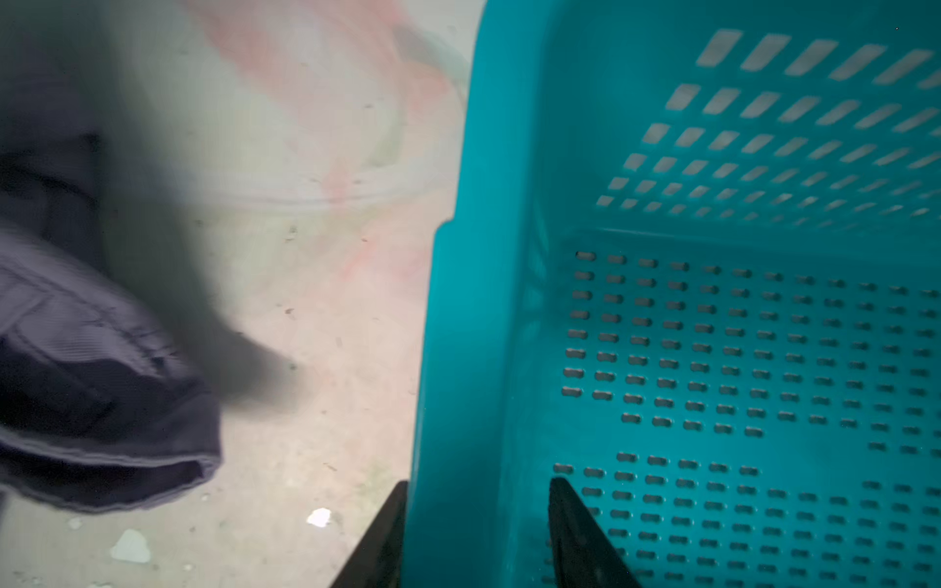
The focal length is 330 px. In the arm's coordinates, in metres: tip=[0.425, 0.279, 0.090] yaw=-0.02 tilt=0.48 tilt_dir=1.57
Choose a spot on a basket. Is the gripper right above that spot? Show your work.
Basket: at (684, 305)
Where the gripper would land: (476, 411)
Error right in the image ≈ 0.096 m
Error up in the image ≈ 0.050 m
Image right, in the arm's axes = (cos(yaw), sin(yaw)) = (cos(-0.02), sin(-0.02)) = (1.000, -0.020)
Image up, in the arm's axes = (-sin(yaw), cos(yaw)) = (0.020, 1.000)
Move = error right · image right + error up · image up = 0.096 · (1.000, -0.020) + 0.050 · (0.020, 1.000) = (0.097, 0.048) m
Goal = tip + move = (0.425, 0.279) + (0.097, 0.048) = (0.522, 0.327) m
Distance to move = √(0.097² + 0.048²) = 0.108 m
Lined up (within 0.02 m)? 0.108 ≥ 0.02, so no
